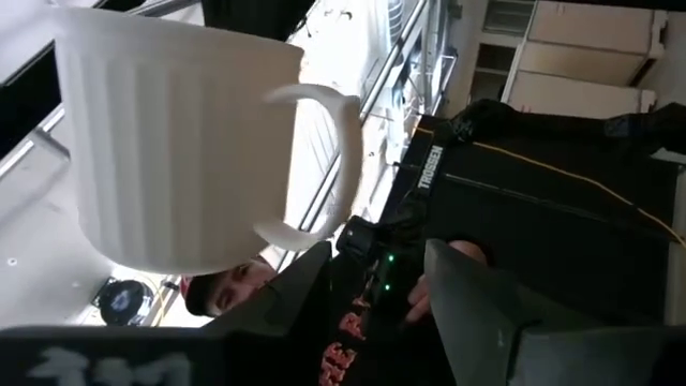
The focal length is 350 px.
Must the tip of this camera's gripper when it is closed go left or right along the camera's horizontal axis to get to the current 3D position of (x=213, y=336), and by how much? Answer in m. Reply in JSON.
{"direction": "left", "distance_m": 0.024}

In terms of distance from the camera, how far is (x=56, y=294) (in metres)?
1.959

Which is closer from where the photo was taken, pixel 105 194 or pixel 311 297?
pixel 311 297

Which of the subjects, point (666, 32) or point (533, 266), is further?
point (666, 32)

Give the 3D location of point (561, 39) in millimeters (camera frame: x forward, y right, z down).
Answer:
(3167, 2000, -1438)

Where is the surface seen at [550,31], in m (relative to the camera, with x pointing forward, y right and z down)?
(3.244, 1.947, -1.543)

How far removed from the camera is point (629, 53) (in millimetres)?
2915

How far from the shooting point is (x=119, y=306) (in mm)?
2264

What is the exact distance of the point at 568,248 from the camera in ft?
6.957

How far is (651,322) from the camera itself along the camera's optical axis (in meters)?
1.863

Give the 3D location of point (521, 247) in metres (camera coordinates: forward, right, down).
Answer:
(2.195, 1.127, 0.331)

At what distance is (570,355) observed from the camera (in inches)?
1.85

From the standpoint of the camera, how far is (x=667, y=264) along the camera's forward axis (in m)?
1.940

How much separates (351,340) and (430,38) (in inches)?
192.79

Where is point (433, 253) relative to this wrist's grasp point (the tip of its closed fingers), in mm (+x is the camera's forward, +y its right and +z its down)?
(-12, 15, -2)

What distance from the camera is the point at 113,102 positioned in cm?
10.6

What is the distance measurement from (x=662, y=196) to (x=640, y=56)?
1.544 metres

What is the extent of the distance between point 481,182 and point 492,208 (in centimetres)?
20.5

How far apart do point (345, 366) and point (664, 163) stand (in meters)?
2.519

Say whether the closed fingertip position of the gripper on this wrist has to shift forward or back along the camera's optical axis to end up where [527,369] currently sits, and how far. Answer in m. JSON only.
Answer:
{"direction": "back", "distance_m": 0.053}

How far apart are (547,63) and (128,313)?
13.383 feet

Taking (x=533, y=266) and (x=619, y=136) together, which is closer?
(x=619, y=136)

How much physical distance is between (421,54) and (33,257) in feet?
14.910

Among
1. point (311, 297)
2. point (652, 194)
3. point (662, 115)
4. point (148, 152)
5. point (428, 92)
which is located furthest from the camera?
point (428, 92)

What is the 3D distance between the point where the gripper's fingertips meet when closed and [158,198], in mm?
79

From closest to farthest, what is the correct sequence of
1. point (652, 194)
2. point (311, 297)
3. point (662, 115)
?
point (311, 297)
point (662, 115)
point (652, 194)

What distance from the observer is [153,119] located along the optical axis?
0.108m
